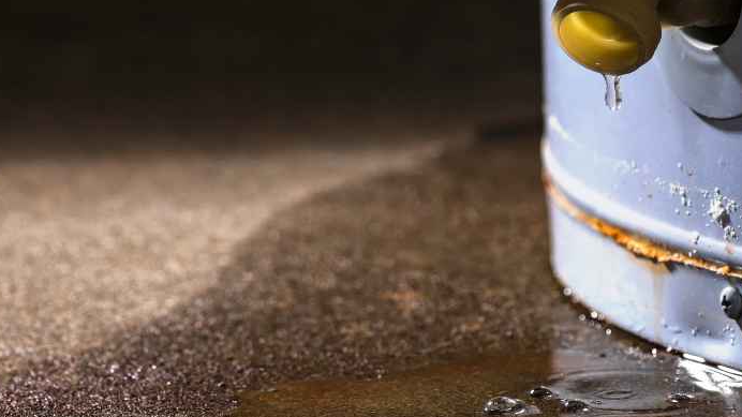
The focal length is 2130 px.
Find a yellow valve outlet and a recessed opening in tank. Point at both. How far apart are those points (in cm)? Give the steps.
Yellow valve outlet: pixel (598, 41), depth ~ 58.9 cm
Recessed opening in tank: pixel (737, 4), depth ~ 59.8 cm
Difference across the image ~ 4.1 cm
Depth difference = 59.8 - 58.9 = 0.9 cm
Total distance = sqrt(difference across the image**2 + depth difference**2) = sqrt(4.1**2 + 0.9**2) = 4.2 cm
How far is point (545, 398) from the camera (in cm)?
61.8
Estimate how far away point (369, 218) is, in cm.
81.3
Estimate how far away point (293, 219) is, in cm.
81.3
